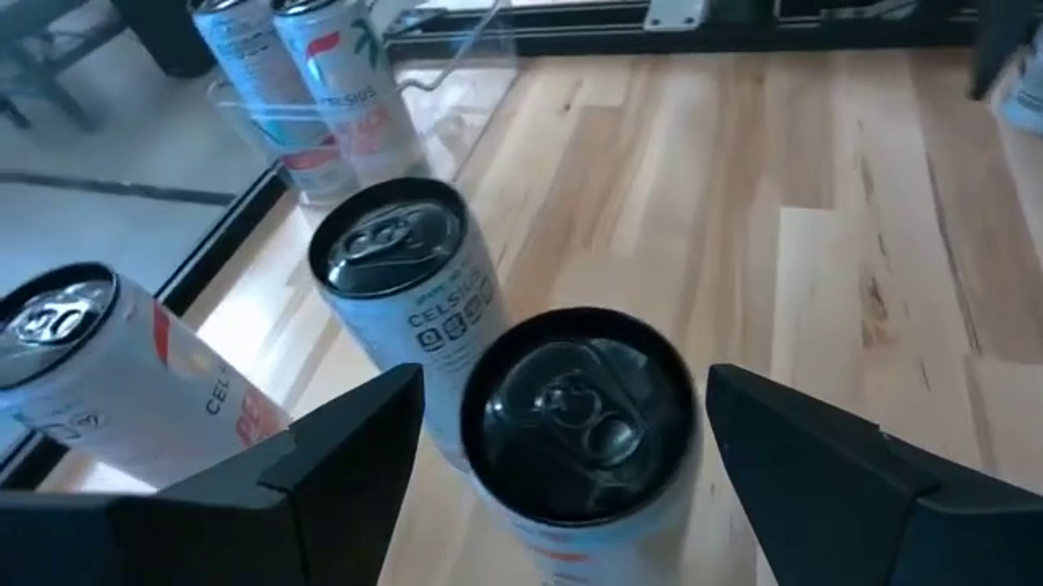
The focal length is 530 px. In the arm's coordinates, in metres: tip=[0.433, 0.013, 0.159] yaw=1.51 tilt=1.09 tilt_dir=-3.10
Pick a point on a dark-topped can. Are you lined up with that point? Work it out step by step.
Dark-topped can: at (580, 406)
Going straight down, the gripper lands at: (580, 414)
Gap right in the image ≈ 0.001 m
Gap up in the image ≈ 0.002 m
Image right, in the arm's axes = (cos(yaw), sin(yaw)) = (cos(1.51), sin(1.51)) = (0.061, 0.998)
Image up, in the arm's axes = (-sin(yaw), cos(yaw)) = (-0.998, 0.061)
Move = gap right × image right + gap up × image up = 0.001 × (0.061, 0.998) + 0.002 × (-0.998, 0.061) = (-0.002, 0.001) m
Target = tip + move = (0.433, 0.013) + (-0.002, 0.001) = (0.431, 0.014) m
Distance to move = √((-0.002)² + 0.001²) = 0.002 m
Lined up (within 0.02 m)? 0.002 < 0.02, so yes
